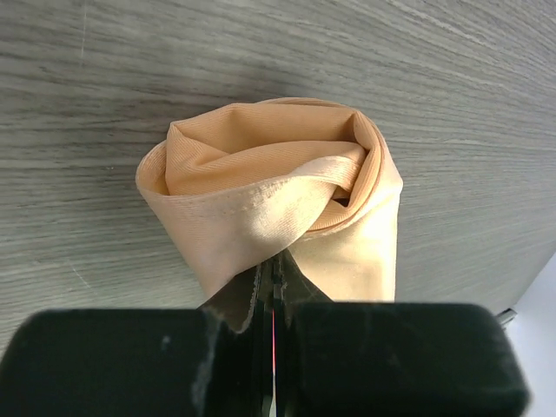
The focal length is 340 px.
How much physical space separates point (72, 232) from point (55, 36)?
2.23 inches

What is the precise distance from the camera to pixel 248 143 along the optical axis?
4.20 inches

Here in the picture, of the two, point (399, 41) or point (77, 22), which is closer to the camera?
point (77, 22)

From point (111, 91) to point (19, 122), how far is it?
23 millimetres

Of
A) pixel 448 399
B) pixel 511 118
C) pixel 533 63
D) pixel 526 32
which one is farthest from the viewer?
pixel 511 118

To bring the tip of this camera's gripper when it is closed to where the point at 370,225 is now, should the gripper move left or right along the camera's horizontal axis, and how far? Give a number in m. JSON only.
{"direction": "right", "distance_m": 0.035}

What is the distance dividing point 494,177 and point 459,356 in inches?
11.36

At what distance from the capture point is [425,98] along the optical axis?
17.0 cm

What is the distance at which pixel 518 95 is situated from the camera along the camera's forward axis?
22.2 centimetres

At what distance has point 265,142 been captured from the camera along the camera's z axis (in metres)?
0.106

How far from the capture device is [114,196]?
0.357 ft

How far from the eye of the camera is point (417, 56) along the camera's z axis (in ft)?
0.497

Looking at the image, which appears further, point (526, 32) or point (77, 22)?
point (526, 32)

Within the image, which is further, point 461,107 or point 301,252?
point 461,107

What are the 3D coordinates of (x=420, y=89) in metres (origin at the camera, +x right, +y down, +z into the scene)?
(0.069, -0.059, 0.165)

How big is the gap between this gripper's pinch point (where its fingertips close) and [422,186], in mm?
119

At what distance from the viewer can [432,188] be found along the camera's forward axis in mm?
221

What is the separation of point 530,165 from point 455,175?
12.5 centimetres

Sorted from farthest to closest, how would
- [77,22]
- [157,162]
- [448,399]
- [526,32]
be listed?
[526,32], [157,162], [77,22], [448,399]

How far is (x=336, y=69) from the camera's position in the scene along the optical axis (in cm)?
13.1

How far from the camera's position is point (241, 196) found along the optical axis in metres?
0.094

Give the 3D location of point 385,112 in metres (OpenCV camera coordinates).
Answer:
(0.050, -0.046, 0.159)

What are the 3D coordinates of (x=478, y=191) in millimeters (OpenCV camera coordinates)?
(157, -15, 266)

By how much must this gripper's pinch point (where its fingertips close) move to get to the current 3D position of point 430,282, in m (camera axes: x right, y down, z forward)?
(0.143, 0.049, 0.164)

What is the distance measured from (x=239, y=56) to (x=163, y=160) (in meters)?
0.041

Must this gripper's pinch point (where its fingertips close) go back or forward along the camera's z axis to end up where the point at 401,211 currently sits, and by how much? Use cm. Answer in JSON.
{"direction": "forward", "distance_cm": 6.7}

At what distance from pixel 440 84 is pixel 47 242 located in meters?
0.183
